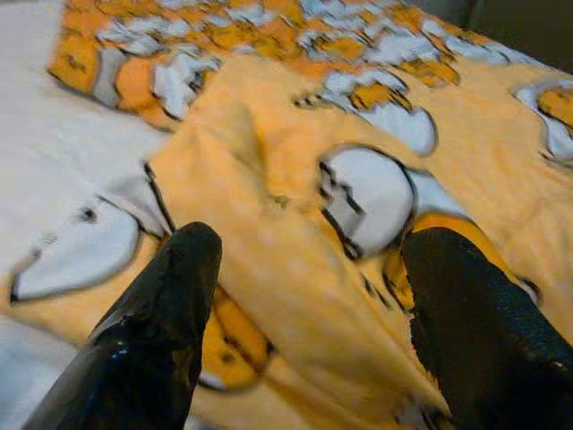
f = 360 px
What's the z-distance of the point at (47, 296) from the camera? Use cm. 27.7
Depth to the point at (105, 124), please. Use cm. 50.4
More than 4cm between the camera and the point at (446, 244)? yes
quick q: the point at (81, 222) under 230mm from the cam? no
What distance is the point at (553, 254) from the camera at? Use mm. 376
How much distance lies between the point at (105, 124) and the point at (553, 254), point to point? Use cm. 57.1
